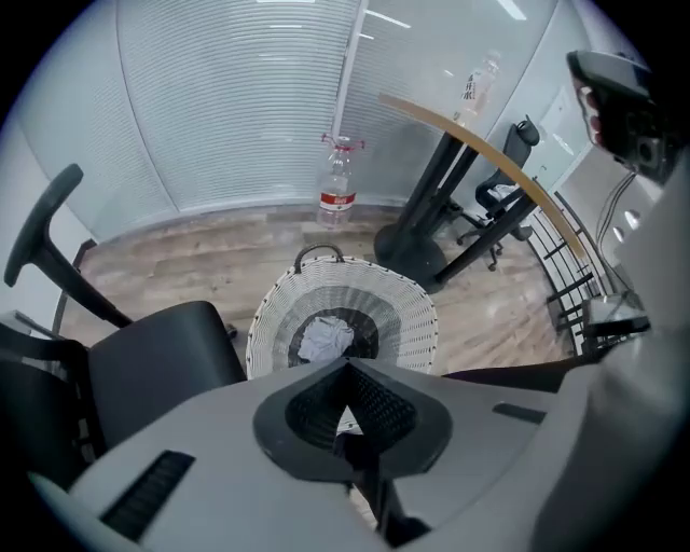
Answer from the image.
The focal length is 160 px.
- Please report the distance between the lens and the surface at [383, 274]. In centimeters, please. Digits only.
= 43.4
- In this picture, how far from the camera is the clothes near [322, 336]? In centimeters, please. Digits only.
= 62.0
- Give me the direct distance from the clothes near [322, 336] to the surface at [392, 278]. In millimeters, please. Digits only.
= 368
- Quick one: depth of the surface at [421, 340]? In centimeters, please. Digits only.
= 39.0
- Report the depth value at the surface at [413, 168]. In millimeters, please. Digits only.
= 1020
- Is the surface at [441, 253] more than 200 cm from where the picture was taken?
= No.
